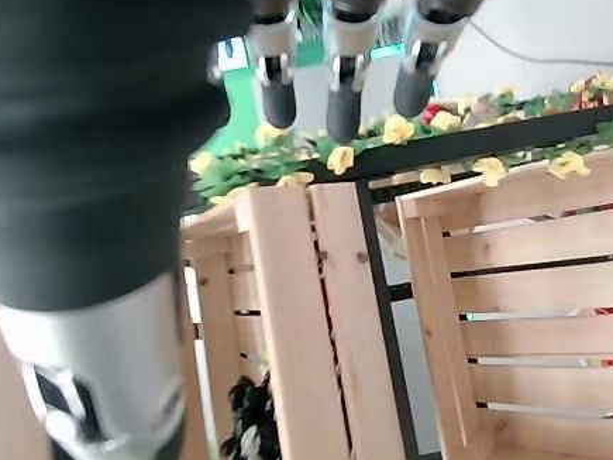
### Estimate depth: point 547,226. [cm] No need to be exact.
70cm.

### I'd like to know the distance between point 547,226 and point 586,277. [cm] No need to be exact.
9cm.

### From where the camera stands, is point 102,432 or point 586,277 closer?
Point 102,432.

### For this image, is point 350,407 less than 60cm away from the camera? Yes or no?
Yes.

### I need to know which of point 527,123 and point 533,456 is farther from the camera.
Point 533,456.

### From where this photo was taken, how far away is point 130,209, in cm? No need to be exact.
6cm.

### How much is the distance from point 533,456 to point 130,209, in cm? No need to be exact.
82cm.

